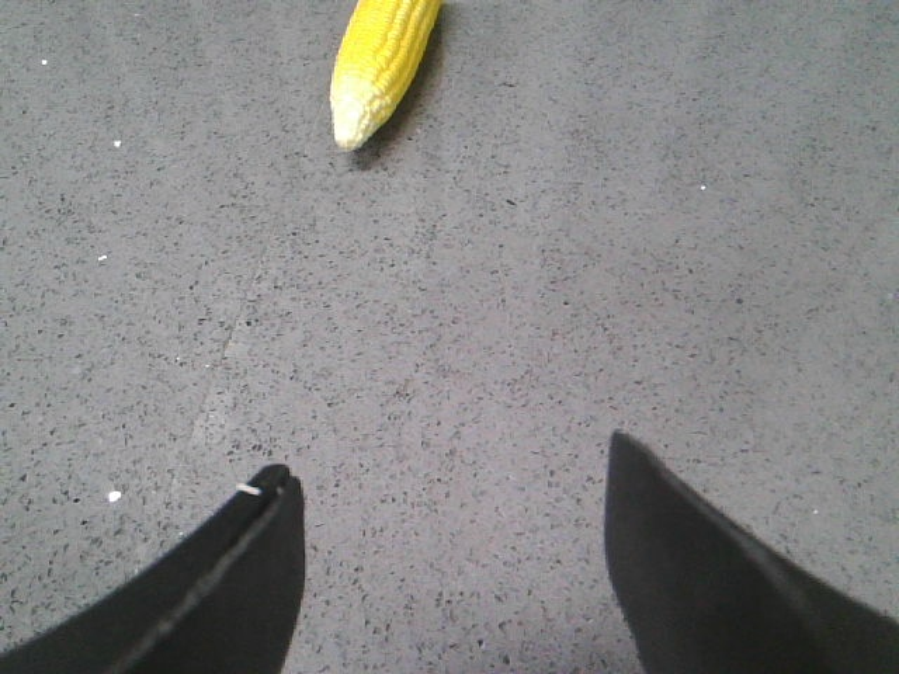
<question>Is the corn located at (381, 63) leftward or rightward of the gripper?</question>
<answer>left</answer>
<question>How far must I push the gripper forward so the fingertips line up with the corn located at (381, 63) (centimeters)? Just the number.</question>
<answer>31.5</answer>
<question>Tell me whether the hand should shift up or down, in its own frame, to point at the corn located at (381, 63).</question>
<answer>up</answer>
